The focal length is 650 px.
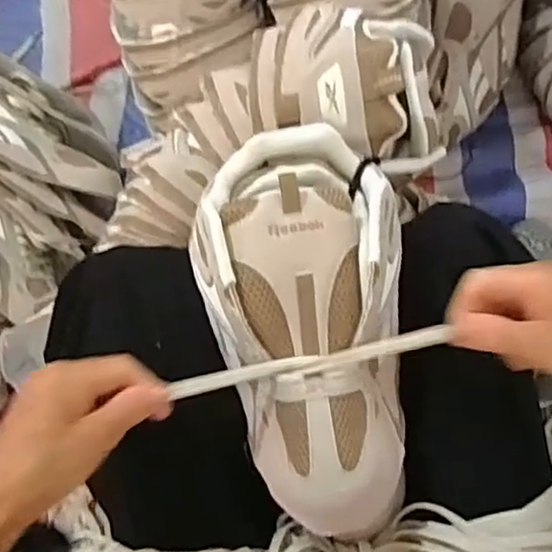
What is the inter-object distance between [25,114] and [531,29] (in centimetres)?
63.8

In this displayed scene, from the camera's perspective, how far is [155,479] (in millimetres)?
615

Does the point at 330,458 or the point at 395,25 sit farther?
the point at 395,25

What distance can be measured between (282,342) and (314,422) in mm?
51

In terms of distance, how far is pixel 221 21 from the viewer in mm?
738

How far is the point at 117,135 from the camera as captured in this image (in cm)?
93.3

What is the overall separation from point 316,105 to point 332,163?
0.06m

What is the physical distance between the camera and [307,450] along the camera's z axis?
1.261 feet

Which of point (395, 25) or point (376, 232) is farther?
point (395, 25)

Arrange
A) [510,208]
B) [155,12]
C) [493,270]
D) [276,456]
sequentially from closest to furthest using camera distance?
[493,270] → [276,456] → [155,12] → [510,208]

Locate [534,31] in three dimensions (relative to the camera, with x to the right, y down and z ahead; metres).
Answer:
(0.337, -0.316, 0.859)

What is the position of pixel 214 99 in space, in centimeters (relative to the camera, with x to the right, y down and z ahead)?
(-4.8, -13.8, 53.3)

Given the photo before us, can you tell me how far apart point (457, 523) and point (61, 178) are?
58.4cm

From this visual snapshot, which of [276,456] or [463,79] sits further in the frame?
[463,79]

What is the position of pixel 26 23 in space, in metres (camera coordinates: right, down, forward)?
(-0.356, -0.361, 0.997)

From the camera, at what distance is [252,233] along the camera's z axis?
1.280 ft

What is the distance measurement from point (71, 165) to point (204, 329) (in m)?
0.42

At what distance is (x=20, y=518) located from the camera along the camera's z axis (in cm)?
33.5

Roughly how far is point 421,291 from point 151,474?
0.32m

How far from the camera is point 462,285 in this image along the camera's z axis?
1.231ft

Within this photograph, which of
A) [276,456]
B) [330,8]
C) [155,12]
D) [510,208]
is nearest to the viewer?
[276,456]

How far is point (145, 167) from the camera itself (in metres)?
0.56

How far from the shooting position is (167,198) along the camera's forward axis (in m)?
0.56
